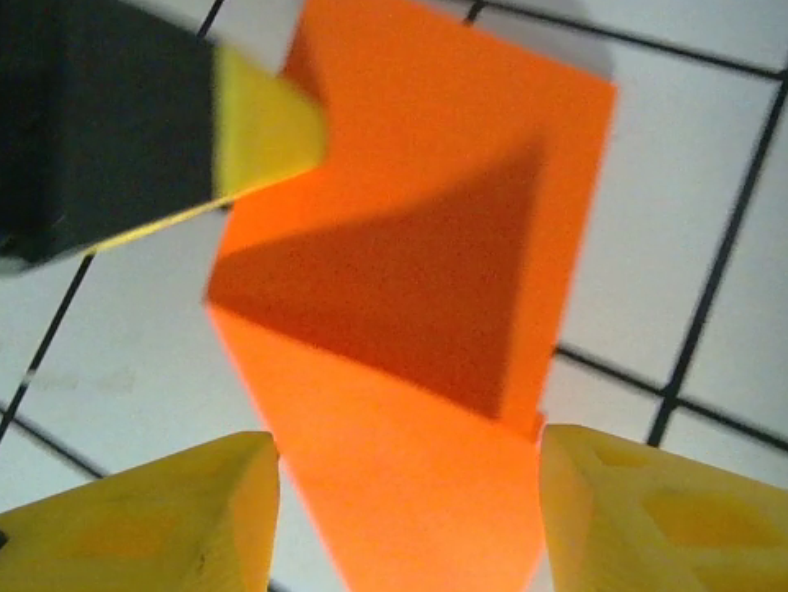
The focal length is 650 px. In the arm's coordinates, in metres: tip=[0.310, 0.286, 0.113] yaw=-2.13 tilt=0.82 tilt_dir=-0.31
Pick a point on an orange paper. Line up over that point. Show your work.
Orange paper: at (389, 284)
Where the gripper would land: (480, 452)
Gap right in the picture ~ -0.018 m
Gap up in the picture ~ 0.040 m
Picture right, in the arm's axes = (cos(yaw), sin(yaw)) = (cos(-2.13), sin(-2.13)) = (-0.531, -0.848)
Picture up, in the arm's axes = (-sin(yaw), cos(yaw)) = (0.848, -0.531)
Move = gap right * picture right + gap up * picture up = -0.018 * (-0.531, -0.848) + 0.040 * (0.848, -0.531) = (0.043, -0.006) m
Goal = tip + move = (0.310, 0.286) + (0.043, -0.006) = (0.353, 0.280) m
Length of the move = sqrt(0.043**2 + (-0.006)**2) = 0.043 m
Lined up already (within 0.02 m)? 0.043 >= 0.02, so no
